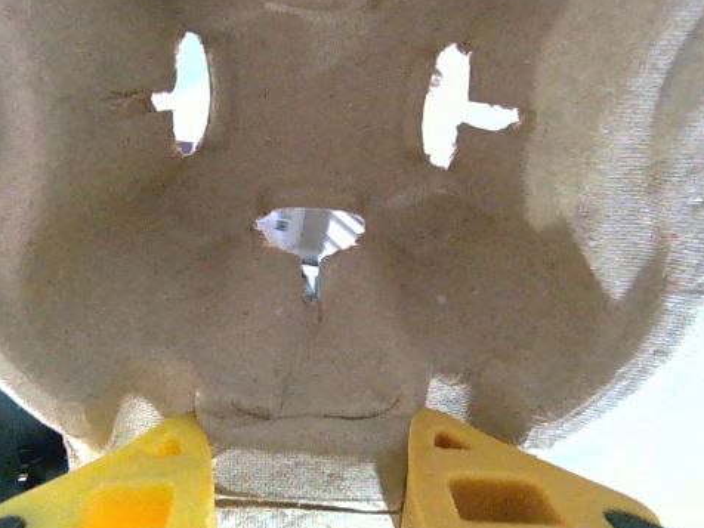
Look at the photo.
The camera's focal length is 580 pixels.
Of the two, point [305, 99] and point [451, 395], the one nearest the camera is point [451, 395].
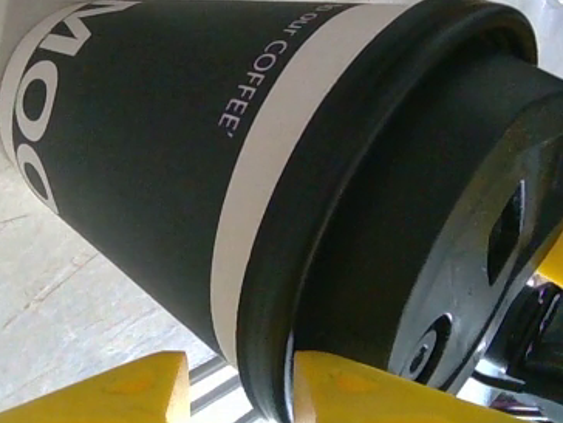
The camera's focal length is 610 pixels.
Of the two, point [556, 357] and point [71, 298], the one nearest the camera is point [71, 298].
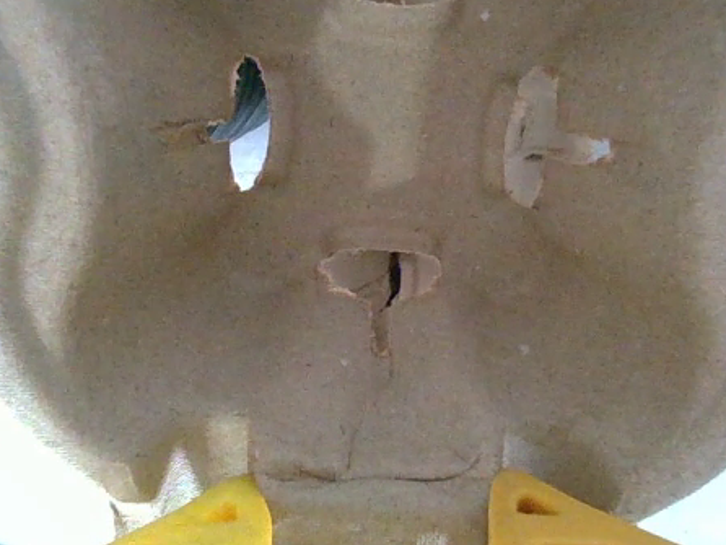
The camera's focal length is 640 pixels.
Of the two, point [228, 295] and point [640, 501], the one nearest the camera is point [640, 501].
